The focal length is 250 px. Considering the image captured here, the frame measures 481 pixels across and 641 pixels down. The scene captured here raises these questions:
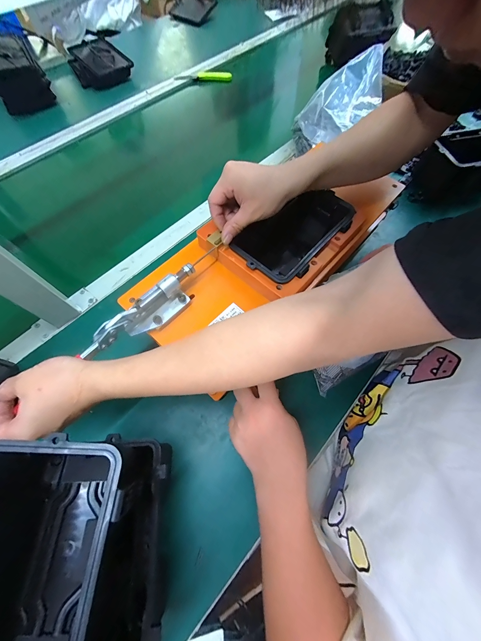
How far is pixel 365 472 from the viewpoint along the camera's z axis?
0.251 m

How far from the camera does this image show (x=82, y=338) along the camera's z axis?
38.9 centimetres

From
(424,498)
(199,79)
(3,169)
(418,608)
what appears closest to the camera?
(418,608)

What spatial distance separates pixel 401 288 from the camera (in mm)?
148

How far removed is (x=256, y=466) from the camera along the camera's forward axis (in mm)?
268

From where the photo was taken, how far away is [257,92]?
4.408 ft

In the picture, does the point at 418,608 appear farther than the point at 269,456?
No

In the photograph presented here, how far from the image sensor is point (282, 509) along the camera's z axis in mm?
248

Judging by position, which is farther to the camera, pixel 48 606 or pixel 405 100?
pixel 405 100

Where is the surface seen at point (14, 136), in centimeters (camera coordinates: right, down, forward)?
(-58.8, -48.0, 63.8)

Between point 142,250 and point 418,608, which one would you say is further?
point 142,250

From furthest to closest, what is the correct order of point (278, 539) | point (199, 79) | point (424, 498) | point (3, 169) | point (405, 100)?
point (199, 79)
point (3, 169)
point (405, 100)
point (278, 539)
point (424, 498)

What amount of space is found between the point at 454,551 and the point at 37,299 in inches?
19.18

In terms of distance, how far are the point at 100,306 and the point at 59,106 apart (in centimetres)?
66.3

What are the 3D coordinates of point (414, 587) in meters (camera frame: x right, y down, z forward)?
(0.120, 0.184, 0.171)

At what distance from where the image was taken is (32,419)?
21.9cm

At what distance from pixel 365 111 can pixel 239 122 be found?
4.757ft

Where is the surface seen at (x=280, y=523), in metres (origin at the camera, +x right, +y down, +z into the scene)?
(0.040, 0.202, 0.246)

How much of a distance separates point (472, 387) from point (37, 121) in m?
1.051

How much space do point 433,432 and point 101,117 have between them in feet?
2.941

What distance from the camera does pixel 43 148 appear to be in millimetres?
588

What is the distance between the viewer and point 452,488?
0.189 m

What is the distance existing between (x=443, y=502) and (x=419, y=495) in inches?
0.64
